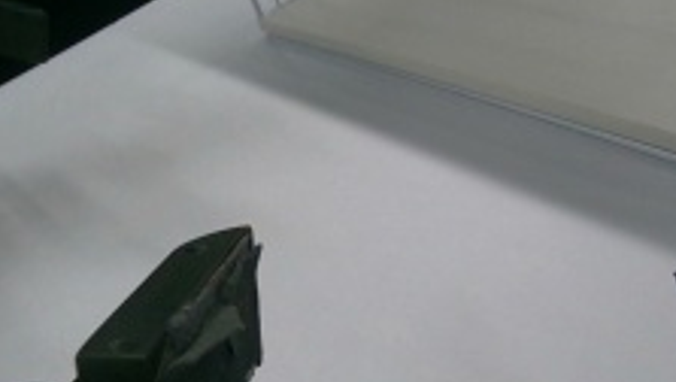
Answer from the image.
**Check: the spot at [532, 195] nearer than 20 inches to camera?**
Yes.

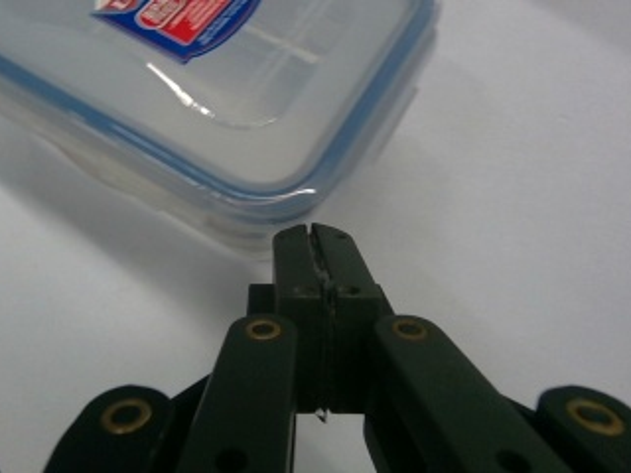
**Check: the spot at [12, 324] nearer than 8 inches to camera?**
Yes.

